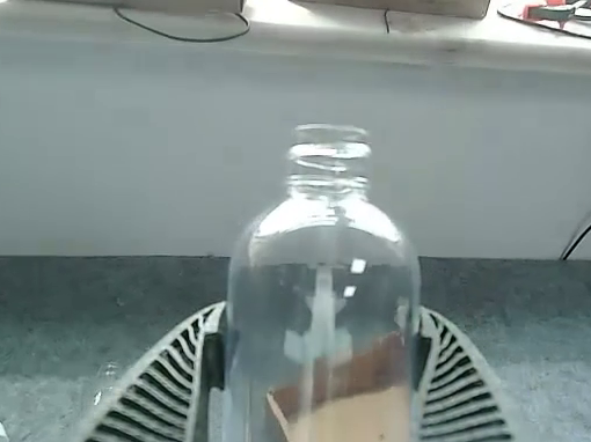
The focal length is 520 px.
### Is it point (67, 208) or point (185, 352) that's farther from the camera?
point (67, 208)

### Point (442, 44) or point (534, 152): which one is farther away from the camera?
point (534, 152)

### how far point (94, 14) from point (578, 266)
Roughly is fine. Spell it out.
fifty-five centimetres

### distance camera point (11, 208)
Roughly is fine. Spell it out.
fifty-four centimetres

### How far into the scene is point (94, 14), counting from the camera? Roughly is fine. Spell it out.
thirty-nine centimetres

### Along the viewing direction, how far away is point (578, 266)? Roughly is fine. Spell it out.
fifty-eight centimetres

